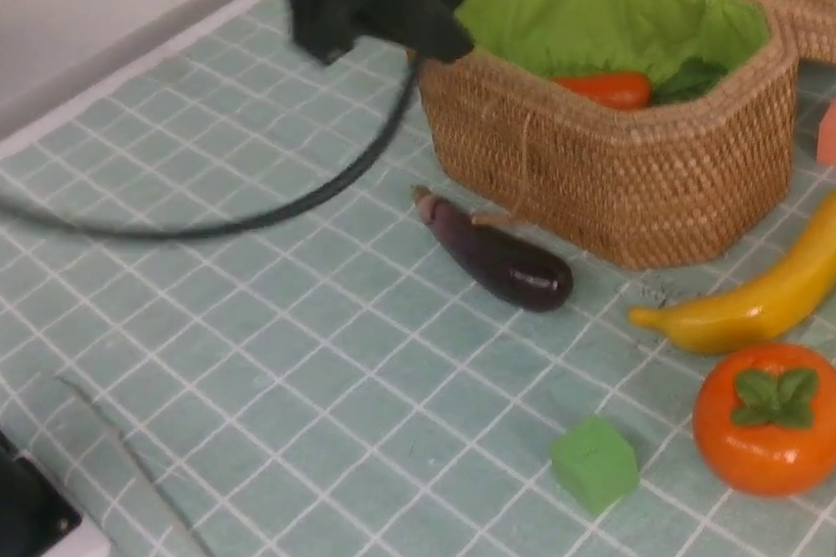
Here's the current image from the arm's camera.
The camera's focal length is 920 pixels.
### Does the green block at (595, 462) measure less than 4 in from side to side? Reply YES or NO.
YES

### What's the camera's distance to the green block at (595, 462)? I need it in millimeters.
503 mm

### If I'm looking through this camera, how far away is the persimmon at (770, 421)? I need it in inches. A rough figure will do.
19 in

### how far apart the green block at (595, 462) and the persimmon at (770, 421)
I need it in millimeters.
96 mm

